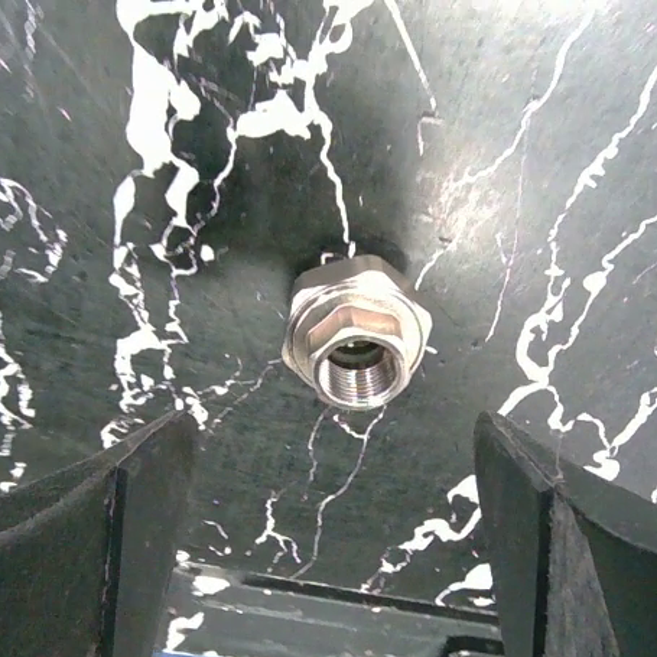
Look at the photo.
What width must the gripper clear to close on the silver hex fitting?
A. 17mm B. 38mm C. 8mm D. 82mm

B

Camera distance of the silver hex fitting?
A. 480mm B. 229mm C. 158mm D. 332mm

C

